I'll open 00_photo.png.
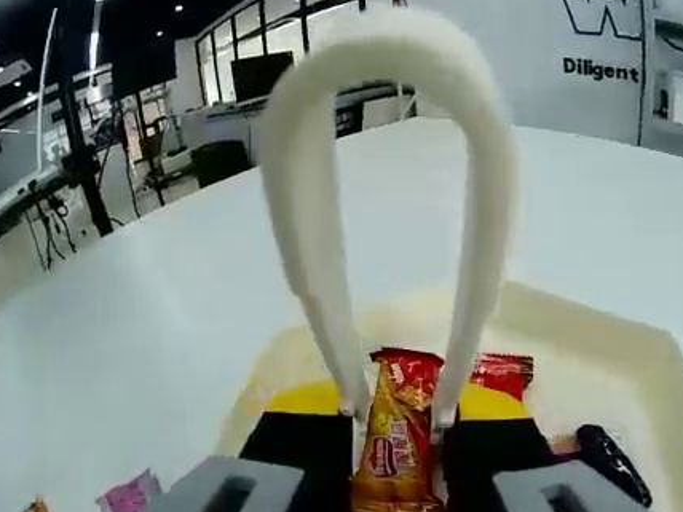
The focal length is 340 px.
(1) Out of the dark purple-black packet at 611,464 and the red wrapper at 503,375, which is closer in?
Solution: the dark purple-black packet
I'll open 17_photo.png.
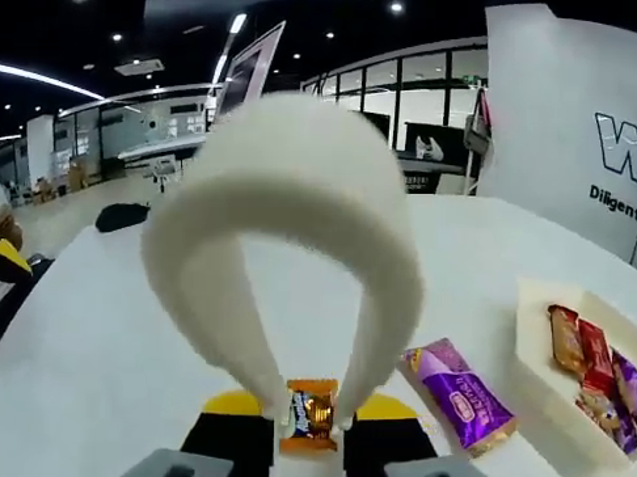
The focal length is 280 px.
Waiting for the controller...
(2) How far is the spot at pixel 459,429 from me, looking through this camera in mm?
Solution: 98mm
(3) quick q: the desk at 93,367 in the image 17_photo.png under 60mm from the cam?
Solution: no
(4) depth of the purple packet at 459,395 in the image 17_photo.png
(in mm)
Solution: 111mm
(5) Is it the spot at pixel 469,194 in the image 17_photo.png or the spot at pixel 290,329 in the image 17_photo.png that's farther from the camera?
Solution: the spot at pixel 469,194 in the image 17_photo.png
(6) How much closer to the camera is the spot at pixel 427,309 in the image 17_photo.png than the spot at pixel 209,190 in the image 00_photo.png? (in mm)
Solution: 315mm
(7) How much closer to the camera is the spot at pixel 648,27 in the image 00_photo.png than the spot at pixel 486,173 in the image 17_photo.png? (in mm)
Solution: 1318mm
